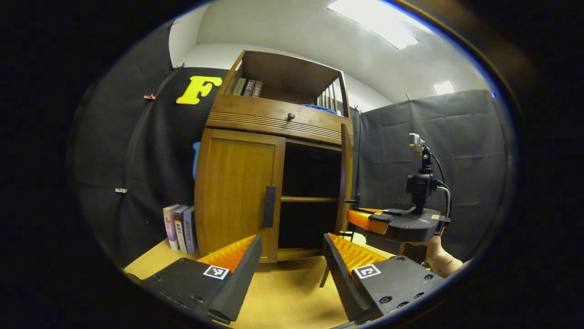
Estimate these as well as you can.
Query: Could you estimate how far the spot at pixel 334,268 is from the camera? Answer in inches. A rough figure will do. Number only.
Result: 3
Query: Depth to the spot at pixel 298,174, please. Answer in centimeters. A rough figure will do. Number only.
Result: 85
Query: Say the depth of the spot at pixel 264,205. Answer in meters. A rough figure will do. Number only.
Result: 0.43
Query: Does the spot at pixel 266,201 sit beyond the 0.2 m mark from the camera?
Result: yes
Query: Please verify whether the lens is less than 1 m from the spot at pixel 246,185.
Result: yes
